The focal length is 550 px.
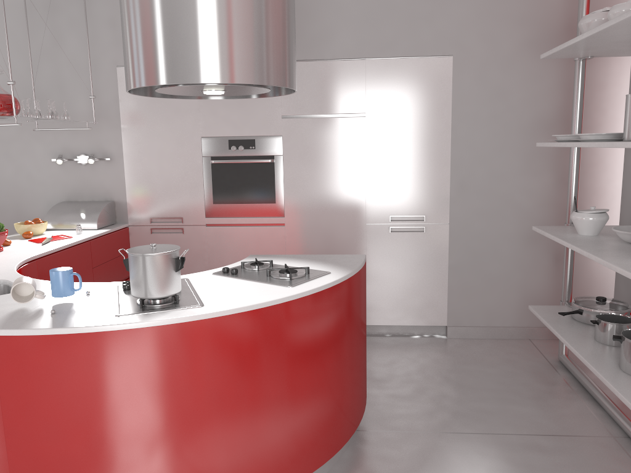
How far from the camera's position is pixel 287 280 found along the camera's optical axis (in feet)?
7.51

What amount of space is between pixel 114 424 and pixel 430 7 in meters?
3.24

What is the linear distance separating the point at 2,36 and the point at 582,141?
13.0 feet

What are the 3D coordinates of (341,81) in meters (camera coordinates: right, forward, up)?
(0.18, 3.85, 1.09)

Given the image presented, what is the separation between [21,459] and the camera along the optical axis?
1.82m

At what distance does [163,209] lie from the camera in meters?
4.11

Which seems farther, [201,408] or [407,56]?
[407,56]

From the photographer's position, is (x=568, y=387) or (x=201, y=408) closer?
(x=201, y=408)

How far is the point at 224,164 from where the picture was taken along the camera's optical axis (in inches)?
158

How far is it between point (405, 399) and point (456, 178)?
5.34 ft

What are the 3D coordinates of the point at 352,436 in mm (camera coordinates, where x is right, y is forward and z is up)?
(181, 2696, -987)

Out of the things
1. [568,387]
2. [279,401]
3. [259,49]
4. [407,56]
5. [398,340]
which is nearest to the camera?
[259,49]

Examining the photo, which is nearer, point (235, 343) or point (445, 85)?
point (235, 343)

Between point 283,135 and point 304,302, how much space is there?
2071 mm

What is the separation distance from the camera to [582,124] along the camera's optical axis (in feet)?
10.9

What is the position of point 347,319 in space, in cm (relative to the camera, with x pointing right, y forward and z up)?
(14, 242, -37)

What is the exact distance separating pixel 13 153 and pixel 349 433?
10.9ft

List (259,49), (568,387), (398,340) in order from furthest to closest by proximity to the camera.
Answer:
(398,340) > (568,387) > (259,49)

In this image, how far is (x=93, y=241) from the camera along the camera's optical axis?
11.9 ft

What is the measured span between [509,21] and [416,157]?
109 centimetres

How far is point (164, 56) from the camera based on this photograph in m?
1.81

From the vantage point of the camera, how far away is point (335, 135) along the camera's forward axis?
3.92 metres

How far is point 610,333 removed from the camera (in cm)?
275
